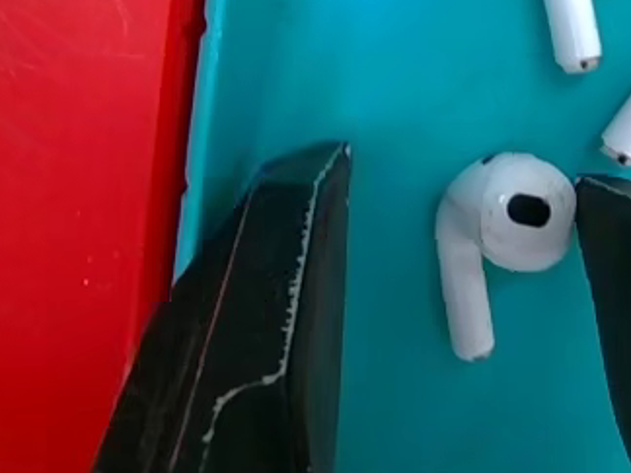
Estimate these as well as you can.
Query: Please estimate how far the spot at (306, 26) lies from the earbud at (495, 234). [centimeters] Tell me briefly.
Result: Approximately 3.6 cm.
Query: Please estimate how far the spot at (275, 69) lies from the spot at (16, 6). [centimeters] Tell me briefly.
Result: Approximately 3.3 cm.
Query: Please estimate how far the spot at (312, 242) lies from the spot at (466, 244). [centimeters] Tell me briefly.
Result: Approximately 3.0 cm.
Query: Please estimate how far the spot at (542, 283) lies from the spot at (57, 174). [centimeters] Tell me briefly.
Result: Approximately 6.8 cm.
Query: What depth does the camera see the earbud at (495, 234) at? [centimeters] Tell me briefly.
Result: Looks like 9.5 cm.
